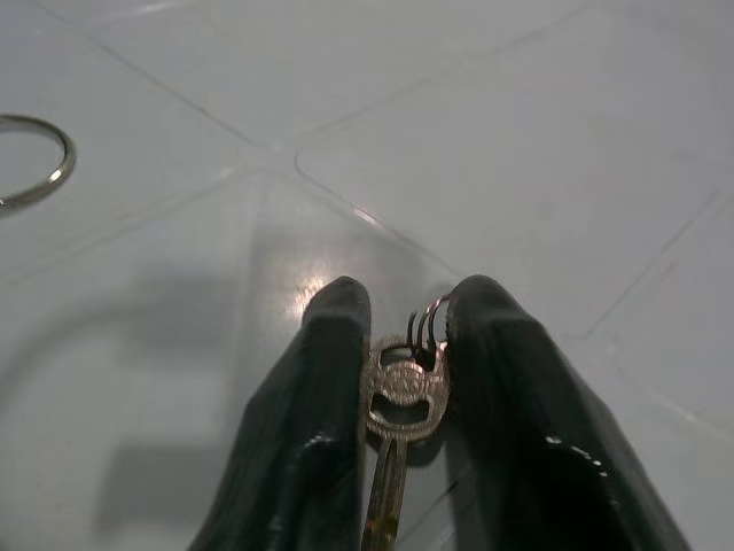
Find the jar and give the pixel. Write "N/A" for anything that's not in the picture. N/A
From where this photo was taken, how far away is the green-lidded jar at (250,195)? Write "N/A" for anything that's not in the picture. N/A
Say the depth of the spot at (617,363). 11.2 cm.
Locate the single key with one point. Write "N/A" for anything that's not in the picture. (401,396)
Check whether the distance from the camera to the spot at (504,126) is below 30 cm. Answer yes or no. Yes.
